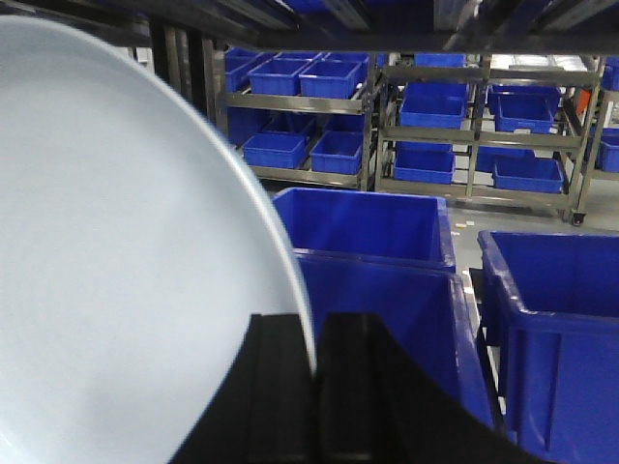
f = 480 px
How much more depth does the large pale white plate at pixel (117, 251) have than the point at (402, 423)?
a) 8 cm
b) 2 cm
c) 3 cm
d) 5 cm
a
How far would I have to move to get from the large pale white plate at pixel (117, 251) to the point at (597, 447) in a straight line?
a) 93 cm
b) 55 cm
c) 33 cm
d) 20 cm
b
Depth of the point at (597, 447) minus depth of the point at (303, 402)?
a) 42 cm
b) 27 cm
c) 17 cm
a
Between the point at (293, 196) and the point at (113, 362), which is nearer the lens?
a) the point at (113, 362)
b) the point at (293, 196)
a
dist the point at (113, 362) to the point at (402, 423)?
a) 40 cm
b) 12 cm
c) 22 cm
b
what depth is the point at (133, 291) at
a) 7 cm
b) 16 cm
b
